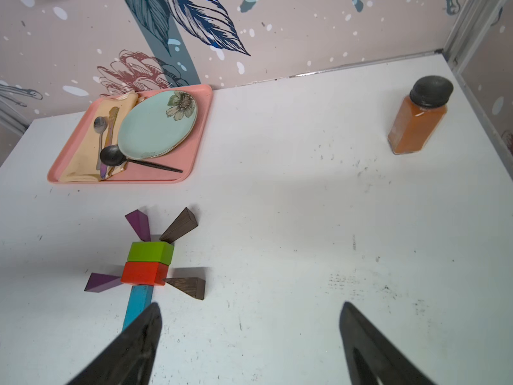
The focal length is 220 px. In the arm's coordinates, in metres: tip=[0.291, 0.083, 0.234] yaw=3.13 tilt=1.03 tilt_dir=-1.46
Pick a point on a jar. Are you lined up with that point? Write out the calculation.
Jar: pixel (417, 126)
Spot straight below the gripper: (286, 327)
Gap right in the picture ≈ 0.205 m
Gap up in the picture ≈ 0.224 m
Picture right, in the arm's axes = (cos(yaw), sin(yaw)) = (cos(3.13), sin(3.13)) = (-1.000, 0.012)
Picture up, in the arm's axes = (-sin(yaw), cos(yaw)) = (-0.012, -1.000)
Move = gap right × picture right + gap up × picture up = 0.205 × (-1.000, 0.012) + 0.224 × (-0.012, -1.000) = (-0.208, -0.222) m
Target = tip + move = (0.291, 0.083) + (-0.208, -0.222) = (0.083, -0.139) m
Length of the move = √((-0.208)² + (-0.222)²) = 0.304 m
Lined up (within 0.02 m)? 0.304 ≥ 0.02, so no
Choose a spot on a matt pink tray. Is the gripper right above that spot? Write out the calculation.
Matt pink tray: pixel (144, 175)
Spot straight below the gripper: (286, 327)
Gap right in the picture ≈ -0.279 m
Gap up in the picture ≈ 0.258 m
Picture right, in the arm's axes = (cos(yaw), sin(yaw)) = (cos(3.13), sin(3.13)) = (-1.000, 0.012)
Picture up, in the arm's axes = (-sin(yaw), cos(yaw)) = (-0.012, -1.000)
Move = gap right × picture right + gap up × picture up = -0.279 × (-1.000, 0.012) + 0.258 × (-0.012, -1.000) = (0.276, -0.261) m
Target = tip + move = (0.291, 0.083) + (0.276, -0.261) = (0.567, -0.178) m
Length of the move = √(0.276² + (-0.261)²) = 0.380 m
Lined up (within 0.02 m)? 0.380 ≥ 0.02, so no
